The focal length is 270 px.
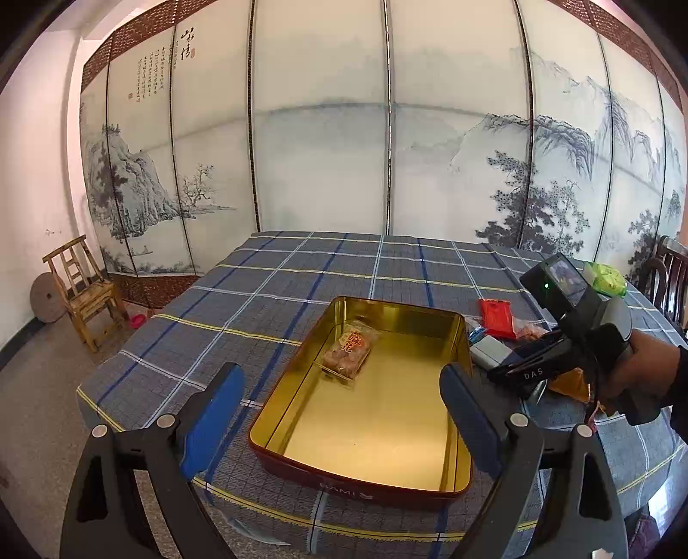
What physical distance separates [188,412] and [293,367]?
7.39 inches

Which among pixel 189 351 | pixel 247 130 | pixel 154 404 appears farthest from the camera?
pixel 247 130

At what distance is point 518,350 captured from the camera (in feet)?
0.965

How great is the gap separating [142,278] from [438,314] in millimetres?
1715

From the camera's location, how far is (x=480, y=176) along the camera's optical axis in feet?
2.409

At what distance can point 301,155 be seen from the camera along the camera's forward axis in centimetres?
82.1

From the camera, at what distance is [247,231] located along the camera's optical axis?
3.360 feet

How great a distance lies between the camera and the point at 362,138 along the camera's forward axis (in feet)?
2.493

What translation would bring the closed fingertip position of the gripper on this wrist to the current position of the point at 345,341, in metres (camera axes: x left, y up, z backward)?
(-0.004, -0.025, -0.190)

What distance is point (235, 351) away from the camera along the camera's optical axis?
0.333 meters

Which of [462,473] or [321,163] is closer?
[462,473]

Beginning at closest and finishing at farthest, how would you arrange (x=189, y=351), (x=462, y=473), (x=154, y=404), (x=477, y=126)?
(x=462, y=473)
(x=154, y=404)
(x=189, y=351)
(x=477, y=126)

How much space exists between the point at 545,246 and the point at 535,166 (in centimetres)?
31.3

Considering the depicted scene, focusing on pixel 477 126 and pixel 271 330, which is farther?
pixel 477 126

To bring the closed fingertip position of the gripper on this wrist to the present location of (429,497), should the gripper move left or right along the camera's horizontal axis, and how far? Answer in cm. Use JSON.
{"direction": "right", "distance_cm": 6.1}

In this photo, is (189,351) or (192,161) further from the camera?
(192,161)

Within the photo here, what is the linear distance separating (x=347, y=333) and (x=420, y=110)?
0.762 meters

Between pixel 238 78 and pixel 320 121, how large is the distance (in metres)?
0.404

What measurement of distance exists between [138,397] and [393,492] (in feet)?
1.027

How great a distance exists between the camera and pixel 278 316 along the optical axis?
0.406 meters

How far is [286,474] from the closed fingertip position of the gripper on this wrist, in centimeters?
13.2

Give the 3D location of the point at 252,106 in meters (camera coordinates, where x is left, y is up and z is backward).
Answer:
(0.330, 0.679, -0.752)

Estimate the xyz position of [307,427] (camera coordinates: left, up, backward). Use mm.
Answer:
(34, -133, -236)

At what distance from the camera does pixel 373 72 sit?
634 millimetres

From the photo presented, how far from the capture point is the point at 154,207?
1.081m

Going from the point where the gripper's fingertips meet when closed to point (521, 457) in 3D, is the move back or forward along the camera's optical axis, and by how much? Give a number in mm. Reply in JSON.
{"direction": "back", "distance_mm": 81}

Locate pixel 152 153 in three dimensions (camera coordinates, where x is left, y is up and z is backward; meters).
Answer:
(0.946, 0.694, -0.932)
